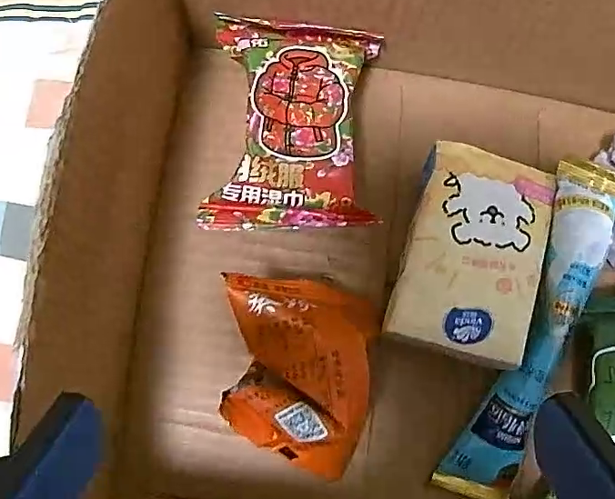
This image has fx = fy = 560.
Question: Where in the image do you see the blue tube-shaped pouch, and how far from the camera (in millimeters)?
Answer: (558, 311), 230 millimetres

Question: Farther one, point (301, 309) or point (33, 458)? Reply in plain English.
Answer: Probably point (301, 309).

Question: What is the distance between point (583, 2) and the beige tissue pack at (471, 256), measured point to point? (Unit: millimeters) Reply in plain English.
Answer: Close to 128 millimetres.

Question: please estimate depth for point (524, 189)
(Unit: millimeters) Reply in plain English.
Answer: Roughly 240 millimetres.

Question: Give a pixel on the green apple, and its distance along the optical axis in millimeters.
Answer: I don't see any green apple in this image.

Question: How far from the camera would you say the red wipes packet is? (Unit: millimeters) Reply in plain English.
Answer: I'd estimate 253 millimetres.

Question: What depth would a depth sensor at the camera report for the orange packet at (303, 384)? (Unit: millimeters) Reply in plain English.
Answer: Close to 210 millimetres.

